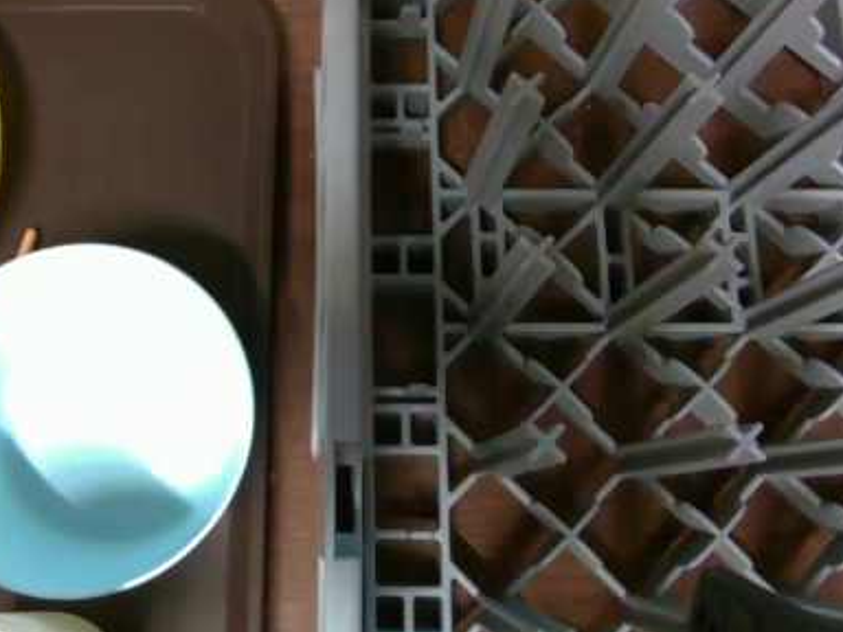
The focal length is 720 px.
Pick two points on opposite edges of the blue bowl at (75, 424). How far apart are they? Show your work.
True span ≈ 11.9 cm
Edges: (77, 244), (77, 600)
Span in pixels = 600 - 244 = 356 px
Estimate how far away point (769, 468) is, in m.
0.255
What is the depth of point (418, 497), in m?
0.267
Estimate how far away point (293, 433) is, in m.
0.281
